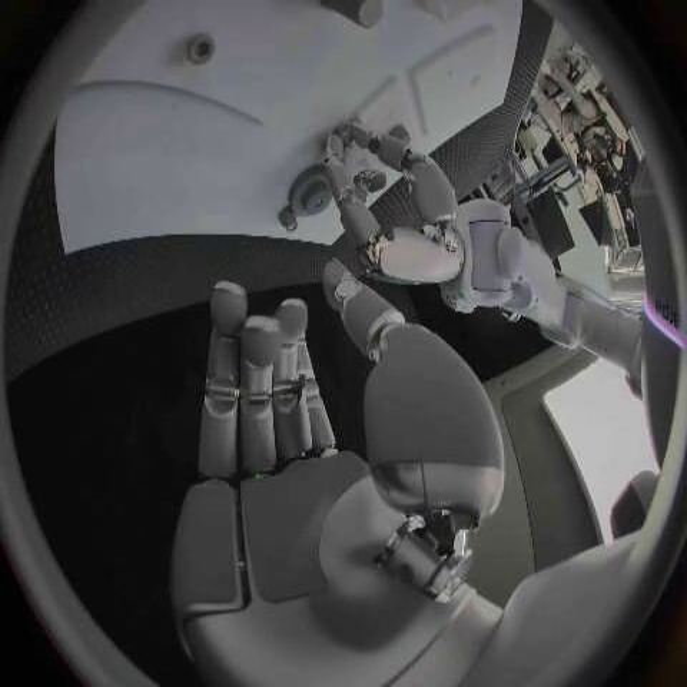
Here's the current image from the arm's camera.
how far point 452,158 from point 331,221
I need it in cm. 26.7
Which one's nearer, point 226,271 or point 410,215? point 226,271
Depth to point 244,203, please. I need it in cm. 16.1
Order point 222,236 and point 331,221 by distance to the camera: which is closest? point 222,236
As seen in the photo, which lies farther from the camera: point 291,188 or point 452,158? point 452,158
